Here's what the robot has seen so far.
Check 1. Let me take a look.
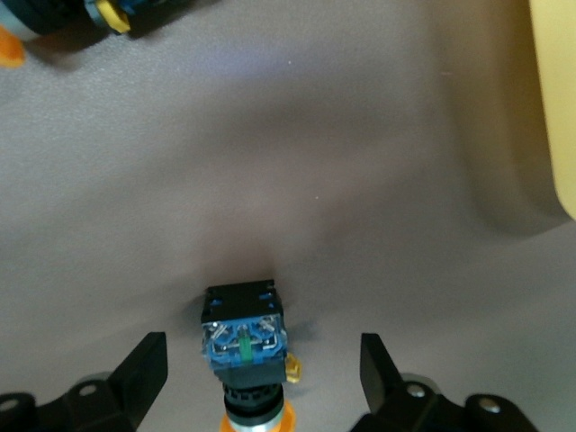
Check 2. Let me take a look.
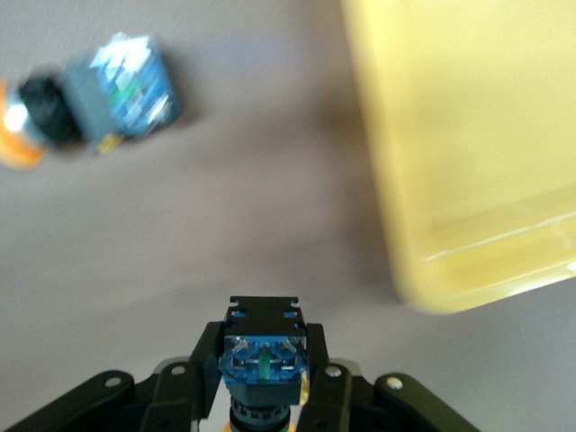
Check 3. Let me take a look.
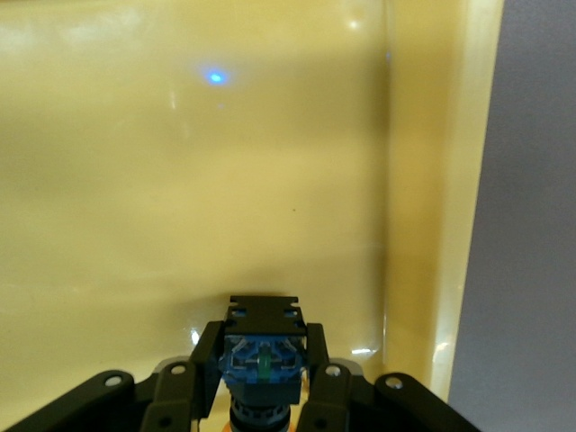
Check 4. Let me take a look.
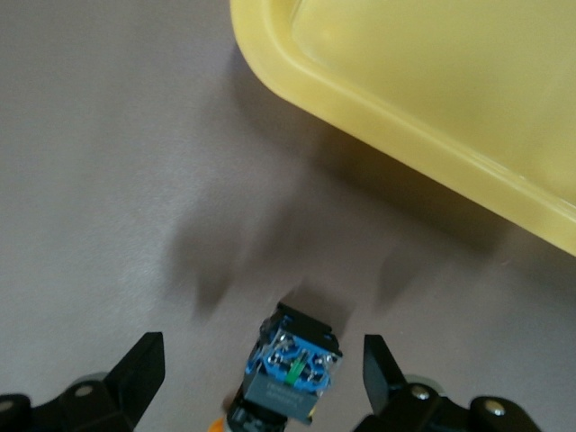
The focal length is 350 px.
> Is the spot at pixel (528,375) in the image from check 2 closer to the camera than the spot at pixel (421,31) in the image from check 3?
no
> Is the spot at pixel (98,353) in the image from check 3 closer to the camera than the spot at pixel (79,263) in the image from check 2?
yes
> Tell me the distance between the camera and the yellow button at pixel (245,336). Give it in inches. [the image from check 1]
5.4 inches
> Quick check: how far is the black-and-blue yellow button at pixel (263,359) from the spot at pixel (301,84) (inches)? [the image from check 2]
5.2 inches
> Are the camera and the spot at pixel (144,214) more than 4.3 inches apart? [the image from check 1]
yes
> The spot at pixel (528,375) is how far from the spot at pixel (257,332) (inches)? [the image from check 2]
10.3 inches
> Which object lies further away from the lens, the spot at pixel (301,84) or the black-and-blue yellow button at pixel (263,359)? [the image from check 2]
the spot at pixel (301,84)
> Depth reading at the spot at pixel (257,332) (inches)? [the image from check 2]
5.2 inches
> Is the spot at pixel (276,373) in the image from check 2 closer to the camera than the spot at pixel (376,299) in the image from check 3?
yes
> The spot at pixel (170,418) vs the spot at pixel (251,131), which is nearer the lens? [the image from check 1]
the spot at pixel (251,131)
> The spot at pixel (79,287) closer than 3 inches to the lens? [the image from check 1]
no
